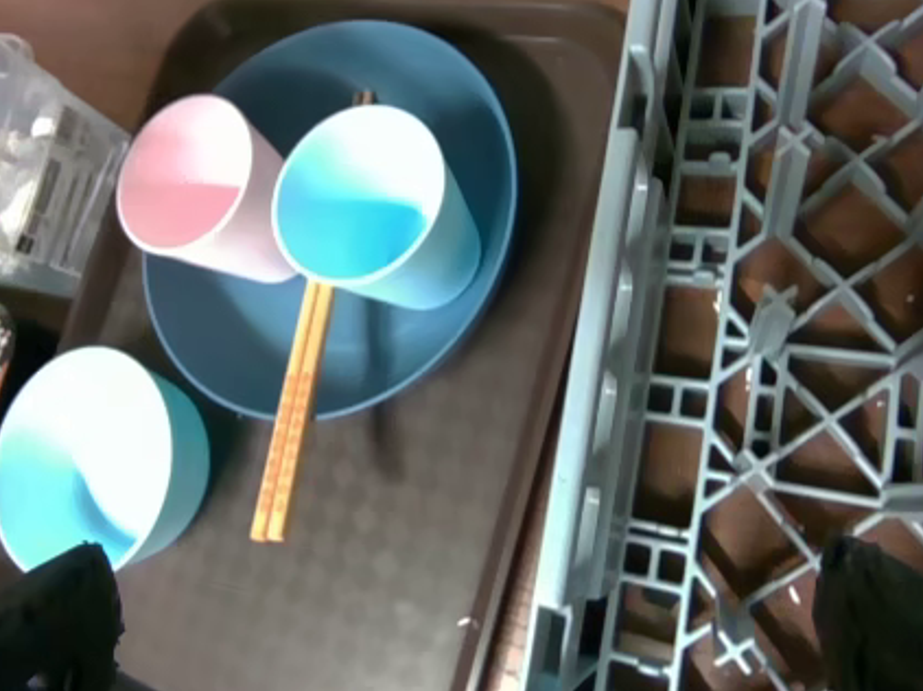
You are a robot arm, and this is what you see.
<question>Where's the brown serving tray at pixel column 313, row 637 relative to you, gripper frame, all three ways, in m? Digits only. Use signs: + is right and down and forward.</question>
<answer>-0.068, +0.202, +0.181</answer>
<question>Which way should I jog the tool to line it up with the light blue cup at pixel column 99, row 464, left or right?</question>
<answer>left</answer>
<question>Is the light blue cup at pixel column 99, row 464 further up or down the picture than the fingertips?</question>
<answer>up</answer>
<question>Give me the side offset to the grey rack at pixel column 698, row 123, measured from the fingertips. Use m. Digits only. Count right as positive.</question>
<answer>+0.109</answer>
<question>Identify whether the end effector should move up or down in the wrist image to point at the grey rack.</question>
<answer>up</answer>
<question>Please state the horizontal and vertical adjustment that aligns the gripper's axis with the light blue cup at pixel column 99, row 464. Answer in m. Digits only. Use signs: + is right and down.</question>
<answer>-0.205, +0.163</answer>
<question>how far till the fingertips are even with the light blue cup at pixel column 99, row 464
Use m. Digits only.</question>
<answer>0.270</answer>
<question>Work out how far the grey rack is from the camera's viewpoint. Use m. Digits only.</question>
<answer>0.317</answer>
